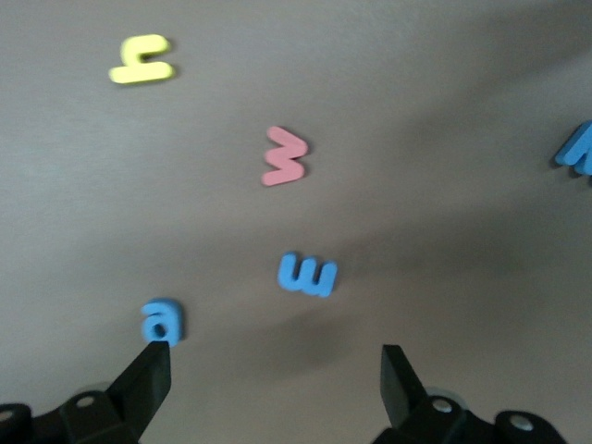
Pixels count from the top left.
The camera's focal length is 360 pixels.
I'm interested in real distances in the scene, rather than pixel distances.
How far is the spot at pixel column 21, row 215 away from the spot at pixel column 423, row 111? Somewhere around 27 cm.
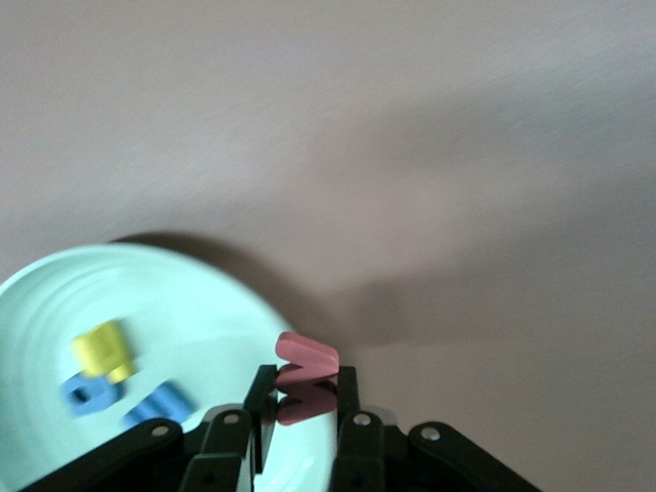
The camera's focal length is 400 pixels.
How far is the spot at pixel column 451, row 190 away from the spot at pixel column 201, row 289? Somewhere around 13 cm.
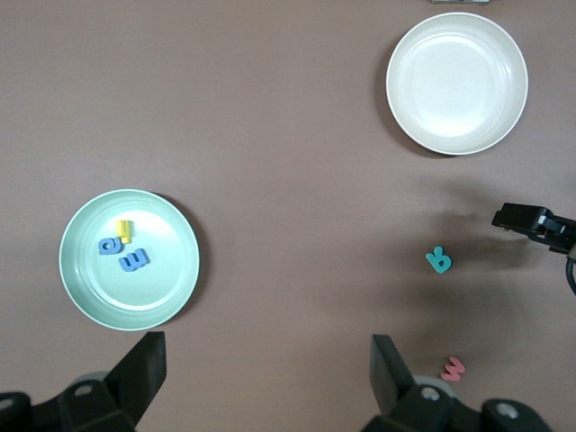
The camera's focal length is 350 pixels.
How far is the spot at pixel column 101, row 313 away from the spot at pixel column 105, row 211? Somewhere around 15 cm.
